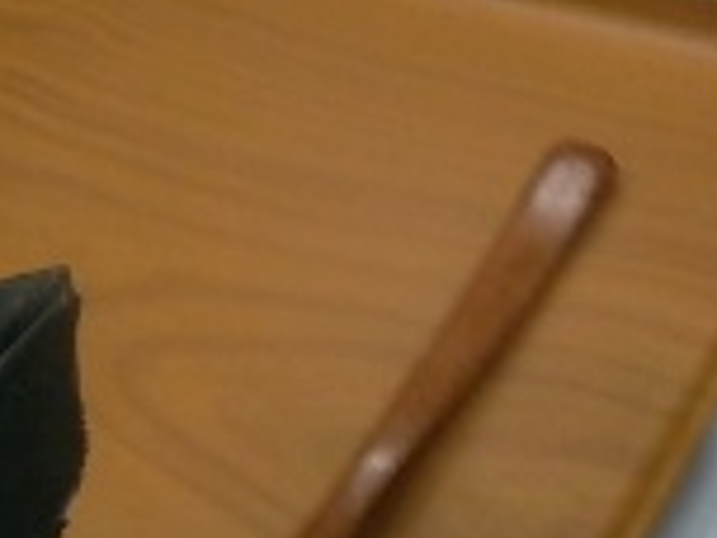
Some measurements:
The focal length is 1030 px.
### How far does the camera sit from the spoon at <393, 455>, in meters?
approximately 0.199 m

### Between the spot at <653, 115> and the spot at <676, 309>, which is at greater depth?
the spot at <653, 115>

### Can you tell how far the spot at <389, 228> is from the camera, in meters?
approximately 0.237 m

